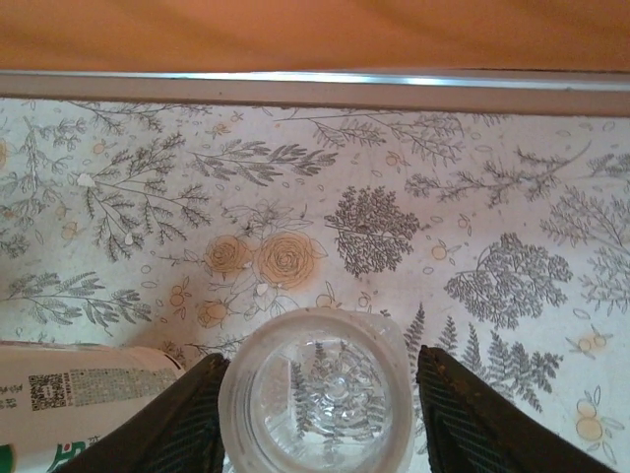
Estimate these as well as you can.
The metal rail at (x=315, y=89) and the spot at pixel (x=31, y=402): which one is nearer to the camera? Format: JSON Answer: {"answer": "spot at pixel (x=31, y=402)"}
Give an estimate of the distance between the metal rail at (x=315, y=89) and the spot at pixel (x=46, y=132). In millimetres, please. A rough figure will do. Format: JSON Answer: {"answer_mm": 218}
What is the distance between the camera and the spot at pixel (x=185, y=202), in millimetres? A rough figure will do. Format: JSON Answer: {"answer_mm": 272}
